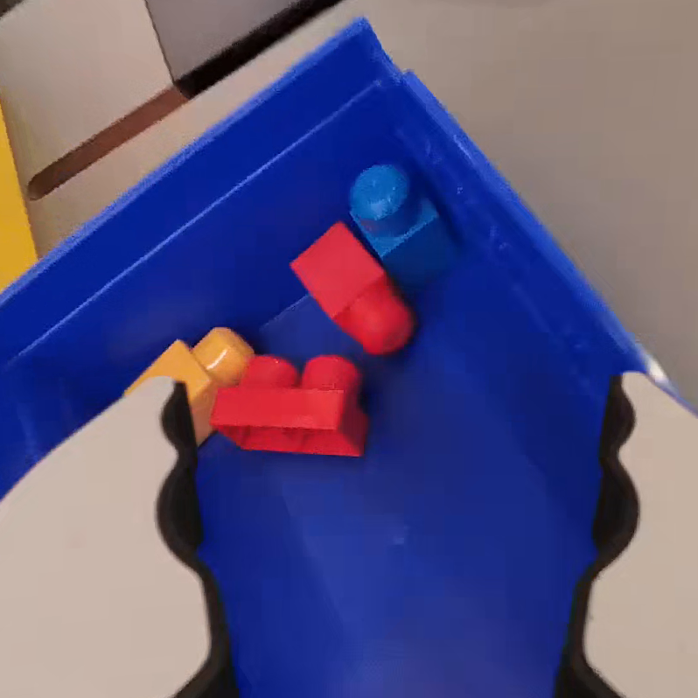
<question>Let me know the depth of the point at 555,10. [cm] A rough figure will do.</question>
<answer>37 cm</answer>
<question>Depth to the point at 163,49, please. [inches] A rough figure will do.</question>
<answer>19 in</answer>
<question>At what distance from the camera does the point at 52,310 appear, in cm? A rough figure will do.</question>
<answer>31 cm</answer>
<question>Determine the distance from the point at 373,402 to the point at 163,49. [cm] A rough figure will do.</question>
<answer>29 cm</answer>
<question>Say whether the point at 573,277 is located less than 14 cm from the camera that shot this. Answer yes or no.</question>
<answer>no</answer>
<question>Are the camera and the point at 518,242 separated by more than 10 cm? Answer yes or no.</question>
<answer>yes</answer>
